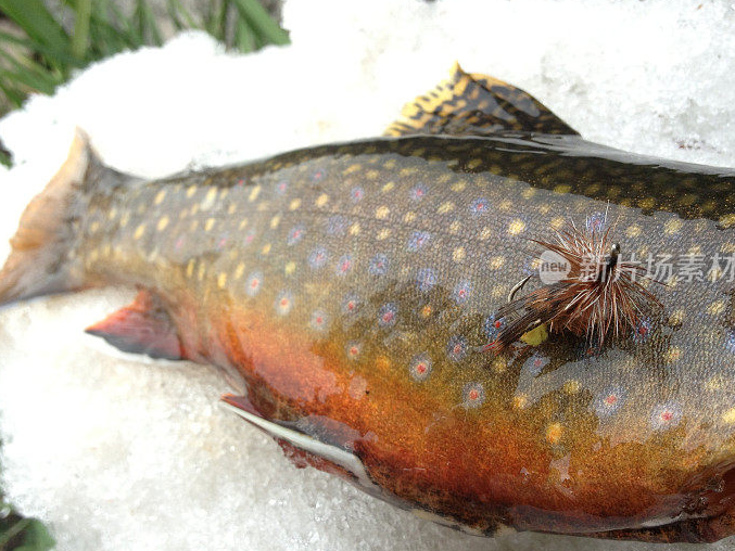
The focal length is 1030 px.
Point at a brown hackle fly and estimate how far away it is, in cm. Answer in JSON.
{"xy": [580, 291], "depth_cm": 16.0}
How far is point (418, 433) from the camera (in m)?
0.177
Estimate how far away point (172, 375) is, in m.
0.239
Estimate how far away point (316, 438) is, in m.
0.190
